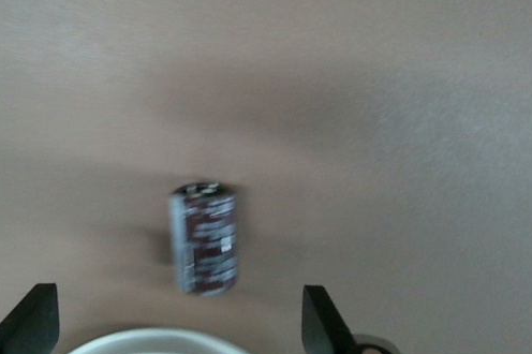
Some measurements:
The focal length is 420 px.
Does the dark electrolytic capacitor near (204, 205) fit in 6 cm of space side to side? Yes or no?

yes

Tell me the distance from the camera to the dark electrolytic capacitor near (204, 205). In cm, please. Number only.

18.4

